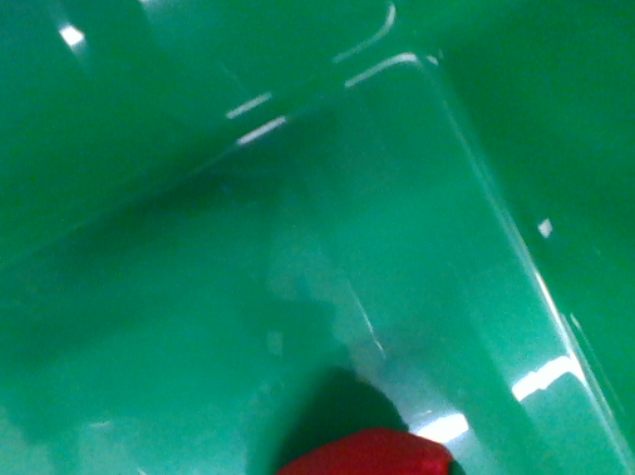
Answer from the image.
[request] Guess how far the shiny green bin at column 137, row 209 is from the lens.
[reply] Around 11.9 cm
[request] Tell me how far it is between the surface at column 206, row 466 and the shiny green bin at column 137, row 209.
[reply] Around 4.5 cm
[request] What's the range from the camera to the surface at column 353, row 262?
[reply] Around 12.8 cm
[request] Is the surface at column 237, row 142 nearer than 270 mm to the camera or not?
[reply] Yes
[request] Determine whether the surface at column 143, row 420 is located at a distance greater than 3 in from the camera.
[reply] Yes
